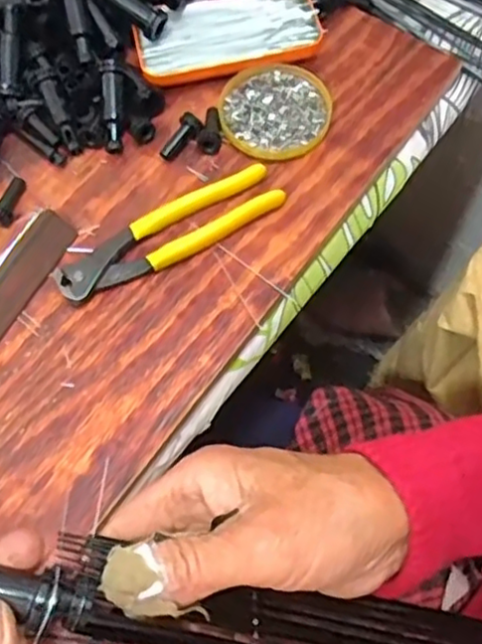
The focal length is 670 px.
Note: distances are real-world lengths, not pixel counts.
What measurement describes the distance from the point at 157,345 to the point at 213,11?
29.0 centimetres

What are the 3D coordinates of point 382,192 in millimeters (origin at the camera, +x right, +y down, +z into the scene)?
(109, -100, 518)

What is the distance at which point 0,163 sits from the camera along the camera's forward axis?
1.662 ft

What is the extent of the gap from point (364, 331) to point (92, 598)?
1.02m

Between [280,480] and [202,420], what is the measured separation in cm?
19.6

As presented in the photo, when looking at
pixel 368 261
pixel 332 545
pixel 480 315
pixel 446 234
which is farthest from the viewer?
pixel 368 261

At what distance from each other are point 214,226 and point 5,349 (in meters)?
0.16

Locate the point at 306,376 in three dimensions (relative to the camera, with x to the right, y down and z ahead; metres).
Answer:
(0.120, 0.099, 1.230)

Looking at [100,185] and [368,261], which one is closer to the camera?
[100,185]

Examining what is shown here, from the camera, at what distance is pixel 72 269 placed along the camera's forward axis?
453 millimetres

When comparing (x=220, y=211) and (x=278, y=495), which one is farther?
(x=220, y=211)

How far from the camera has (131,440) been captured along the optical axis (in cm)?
41.2

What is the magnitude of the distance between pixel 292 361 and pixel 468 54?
0.75 metres

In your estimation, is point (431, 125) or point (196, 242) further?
point (431, 125)

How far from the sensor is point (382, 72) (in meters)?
0.54

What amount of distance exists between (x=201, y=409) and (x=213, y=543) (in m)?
0.20

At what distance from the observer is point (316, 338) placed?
1.24 metres

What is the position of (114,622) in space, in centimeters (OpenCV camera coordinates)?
(-4.7, 11.1, 24.9)

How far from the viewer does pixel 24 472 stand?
0.41m

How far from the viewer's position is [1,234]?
0.48 metres

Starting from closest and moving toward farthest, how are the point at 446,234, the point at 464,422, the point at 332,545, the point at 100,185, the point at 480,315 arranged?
the point at 332,545
the point at 464,422
the point at 100,185
the point at 480,315
the point at 446,234

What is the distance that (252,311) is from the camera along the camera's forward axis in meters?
0.45

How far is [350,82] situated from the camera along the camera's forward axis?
0.52 meters
